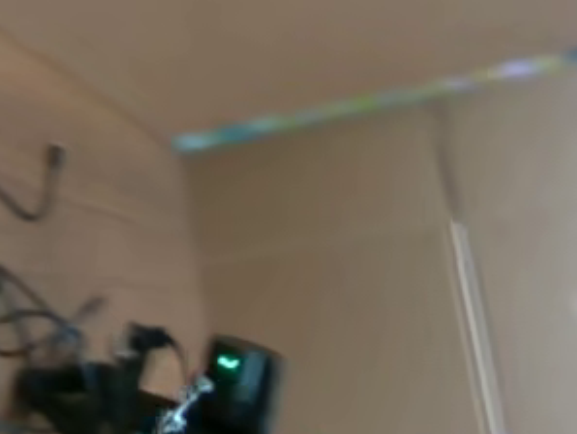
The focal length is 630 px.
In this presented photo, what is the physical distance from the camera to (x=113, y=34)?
2.280 ft

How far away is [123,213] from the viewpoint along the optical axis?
2.763 feet

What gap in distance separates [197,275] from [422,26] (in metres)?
0.540

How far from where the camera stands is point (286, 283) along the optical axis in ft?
3.655

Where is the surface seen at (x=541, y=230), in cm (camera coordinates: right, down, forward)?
(37.9, 2.2, 106.7)

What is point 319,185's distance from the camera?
1129mm

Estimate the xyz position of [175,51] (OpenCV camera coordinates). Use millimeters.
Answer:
(-139, -204, 774)

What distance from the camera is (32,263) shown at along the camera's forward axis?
592mm

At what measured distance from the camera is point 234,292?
112.7 cm

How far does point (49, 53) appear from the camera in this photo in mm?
695

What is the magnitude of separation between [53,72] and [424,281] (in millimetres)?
672

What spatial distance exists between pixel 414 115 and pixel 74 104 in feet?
1.940

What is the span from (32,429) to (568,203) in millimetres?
863

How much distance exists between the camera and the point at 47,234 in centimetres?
63.3

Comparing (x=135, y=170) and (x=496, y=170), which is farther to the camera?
(x=496, y=170)

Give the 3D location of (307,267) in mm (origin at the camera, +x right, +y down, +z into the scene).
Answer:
(29, 87, 1113)

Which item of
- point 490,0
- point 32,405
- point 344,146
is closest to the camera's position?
point 32,405

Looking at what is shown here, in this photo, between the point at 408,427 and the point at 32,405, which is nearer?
the point at 32,405

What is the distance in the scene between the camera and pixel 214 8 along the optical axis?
27.44 inches

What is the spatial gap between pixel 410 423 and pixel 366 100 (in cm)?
53.3

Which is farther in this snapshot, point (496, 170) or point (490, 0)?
point (496, 170)

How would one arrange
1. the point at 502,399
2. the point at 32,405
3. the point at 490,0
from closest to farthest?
the point at 32,405
the point at 490,0
the point at 502,399

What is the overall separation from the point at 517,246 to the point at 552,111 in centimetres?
21.6
